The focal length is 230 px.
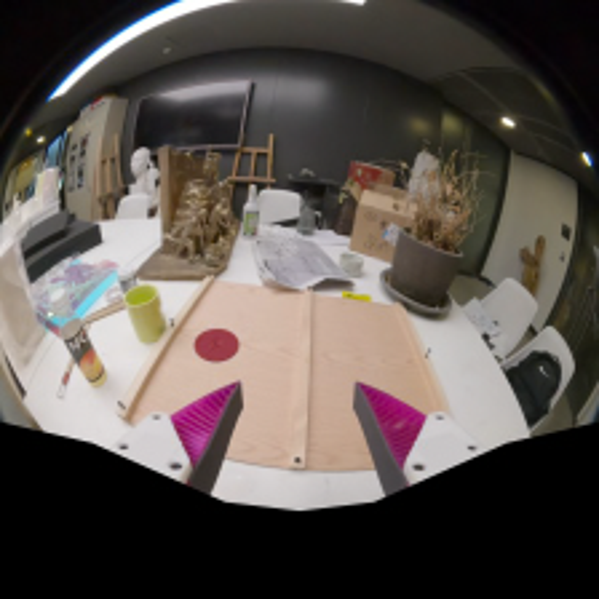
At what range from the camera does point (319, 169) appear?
2.241 m

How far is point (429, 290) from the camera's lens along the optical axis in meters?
0.614

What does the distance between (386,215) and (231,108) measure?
7.090 feet

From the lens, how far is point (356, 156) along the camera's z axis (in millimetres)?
2157

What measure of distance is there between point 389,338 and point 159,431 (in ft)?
1.726

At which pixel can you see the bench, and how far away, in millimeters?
[482, 375], 433 millimeters

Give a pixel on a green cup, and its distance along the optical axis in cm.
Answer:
(145, 314), 36.8 cm

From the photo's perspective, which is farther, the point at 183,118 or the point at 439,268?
the point at 183,118

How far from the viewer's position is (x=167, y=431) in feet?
0.256

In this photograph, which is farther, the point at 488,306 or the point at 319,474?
the point at 488,306

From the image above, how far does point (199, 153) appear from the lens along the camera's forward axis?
78.69 inches

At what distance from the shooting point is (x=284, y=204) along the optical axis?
1.725 meters

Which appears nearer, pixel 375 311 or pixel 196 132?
pixel 375 311

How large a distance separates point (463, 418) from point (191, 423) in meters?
0.482

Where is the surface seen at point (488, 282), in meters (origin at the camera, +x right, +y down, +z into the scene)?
(3.447, -0.297, 3.245)

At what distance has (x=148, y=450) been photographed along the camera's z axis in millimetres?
61

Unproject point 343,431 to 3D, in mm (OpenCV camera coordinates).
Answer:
(66, 206, 314)

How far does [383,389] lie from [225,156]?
102.30 inches

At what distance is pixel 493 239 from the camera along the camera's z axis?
2944mm
